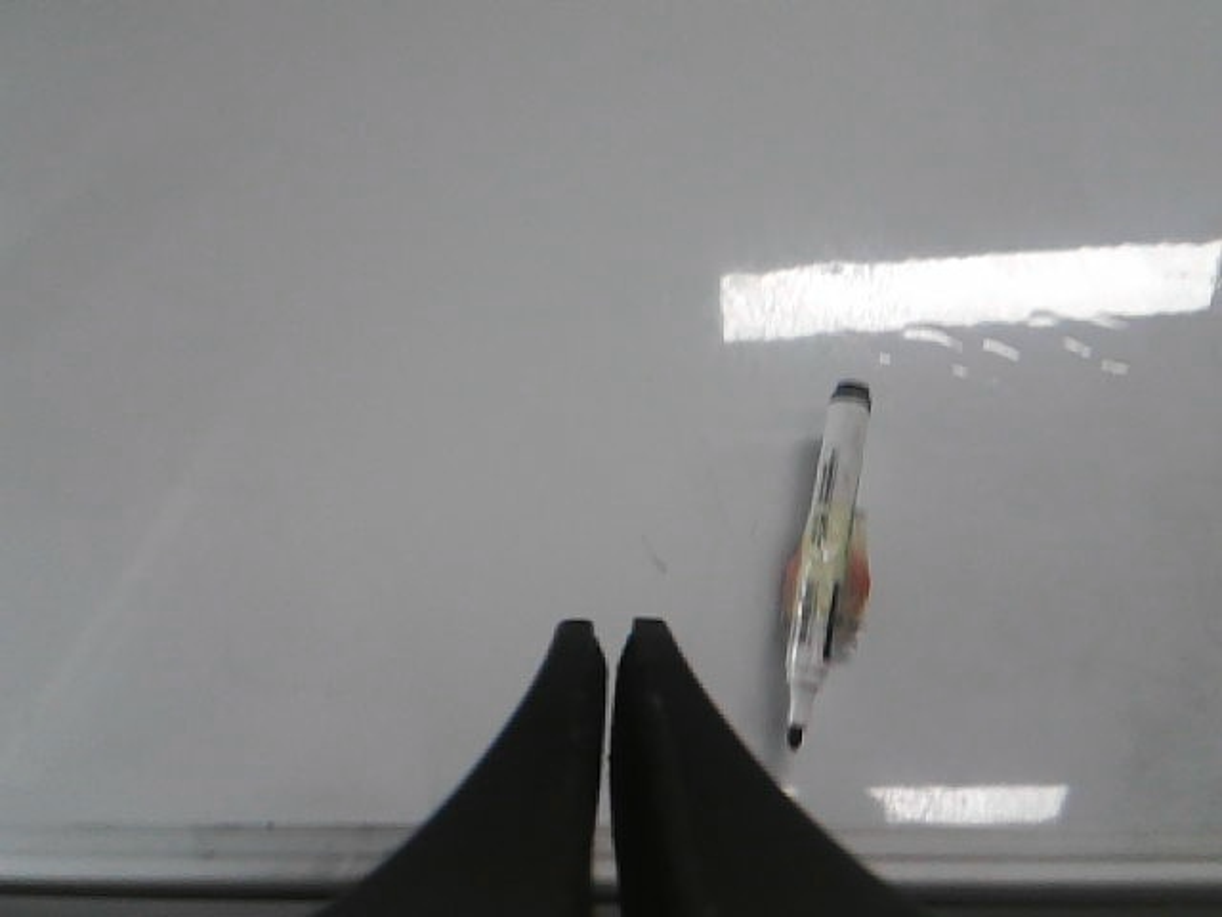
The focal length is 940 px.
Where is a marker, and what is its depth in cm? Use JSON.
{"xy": [816, 612], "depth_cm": 32.9}
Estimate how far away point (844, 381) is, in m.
0.391
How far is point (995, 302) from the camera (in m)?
0.403
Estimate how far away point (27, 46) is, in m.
0.479
